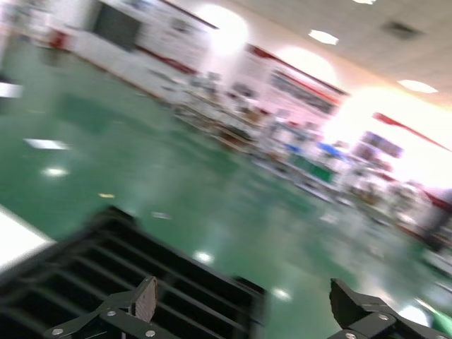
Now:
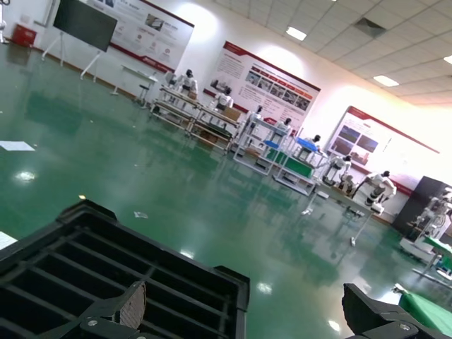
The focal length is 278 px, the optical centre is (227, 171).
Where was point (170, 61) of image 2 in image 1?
[193, 63]
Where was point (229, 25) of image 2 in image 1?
[253, 27]
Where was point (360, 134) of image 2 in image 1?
[386, 140]
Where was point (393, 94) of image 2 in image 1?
[423, 100]
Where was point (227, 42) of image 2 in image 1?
[250, 45]
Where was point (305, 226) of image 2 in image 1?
[325, 233]
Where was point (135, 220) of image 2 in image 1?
[155, 220]
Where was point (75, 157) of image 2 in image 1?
[101, 157]
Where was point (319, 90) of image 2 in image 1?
[345, 95]
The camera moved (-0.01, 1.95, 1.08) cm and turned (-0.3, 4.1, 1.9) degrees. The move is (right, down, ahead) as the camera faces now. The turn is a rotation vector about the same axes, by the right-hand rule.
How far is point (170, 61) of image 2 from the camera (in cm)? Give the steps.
Same point in image 1: (193, 63)
Lens distortion: small
Corrected for the turn = (193, 63) rotated by (0.3, -4.1, -1.9) degrees = (169, 62)
Shift in x = 169 - 170 = -1 px, too small to triangulate
Estimated depth ≈ 665.1 cm
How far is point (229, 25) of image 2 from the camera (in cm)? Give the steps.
Same point in image 1: (253, 27)
Lens distortion: small
Corrected for the turn = (253, 27) rotated by (0.3, -4.1, -1.9) degrees = (228, 25)
Shift in x = 228 - 229 = -1 px, too small to triangulate
Estimated depth ≈ 651.3 cm
